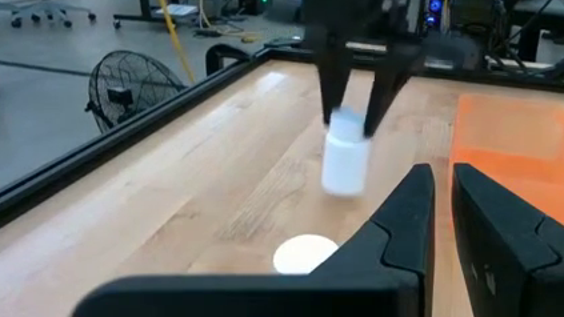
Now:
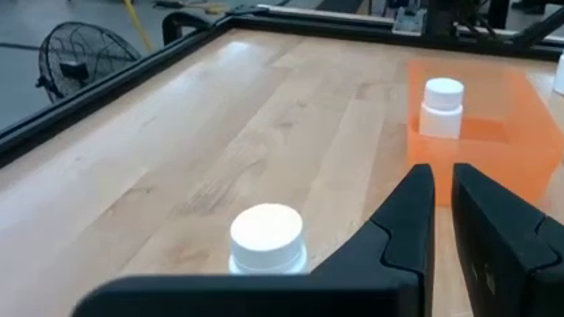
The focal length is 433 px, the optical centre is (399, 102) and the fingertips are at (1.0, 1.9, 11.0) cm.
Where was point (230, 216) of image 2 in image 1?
[268, 245]
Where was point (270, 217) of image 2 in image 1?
[309, 248]
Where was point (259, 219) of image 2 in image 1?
[297, 248]
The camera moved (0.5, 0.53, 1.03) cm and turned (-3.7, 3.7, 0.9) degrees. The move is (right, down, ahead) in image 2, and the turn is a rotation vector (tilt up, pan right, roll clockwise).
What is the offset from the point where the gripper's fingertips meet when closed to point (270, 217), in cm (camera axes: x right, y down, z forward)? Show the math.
Same point in image 1: (309, 248)
Lens distortion: small
With the camera's turn undone = (309, 248) rotated by (3.7, -3.7, -0.9) degrees = (284, 221)
Parallax in x = 284 - 270 = 14 px
Pixels from centre = 284 - 399 = -115 px
Depth = (focal length × move right - pixels from centre × move ahead) / parallax = (433 × 0.5 - (-115) × 1.03) / 14 = (216.5 - (-118.45)) / 14 = 334.95 / 14 = 23.9 cm
Right of the camera = (x - centre x) × depth / focal length = (270 - 399) × 23.9 / 433 = -7.1 cm
Down from the camera = (y - centre y) × depth / focal length = (217 - 102) × 23.9 / 433 = 6.3 cm
Offset = (right, down, depth) - fingertips = (-7.1, 6.3, 23.9) - (1.0, 1.9, 11.0) = (-8.1, 4.4, 12.9) cm
Is that point where the fingertips would close? no
